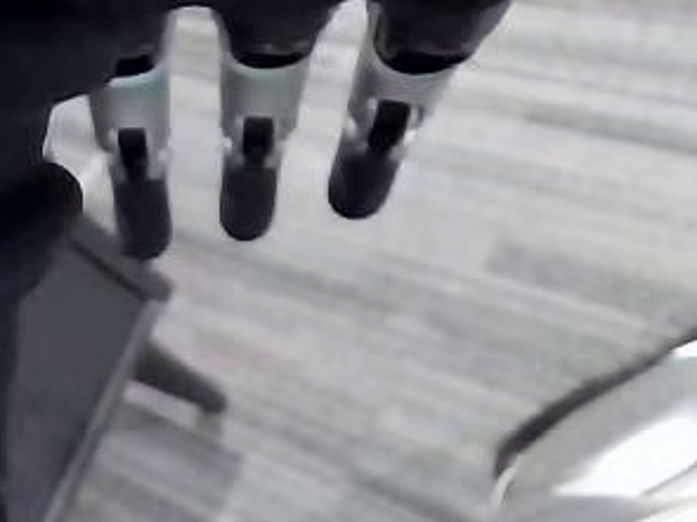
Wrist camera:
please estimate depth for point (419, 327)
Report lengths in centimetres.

65.5 centimetres or so.

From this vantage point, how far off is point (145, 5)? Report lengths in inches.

I'd say 2.9 inches.

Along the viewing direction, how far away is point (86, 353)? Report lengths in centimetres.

The camera is 35.7 centimetres from point (86, 353).

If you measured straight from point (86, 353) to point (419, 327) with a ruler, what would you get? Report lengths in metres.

Roughly 0.358 metres.

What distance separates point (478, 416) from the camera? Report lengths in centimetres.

It's 61.6 centimetres away.

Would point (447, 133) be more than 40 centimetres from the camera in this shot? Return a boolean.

True

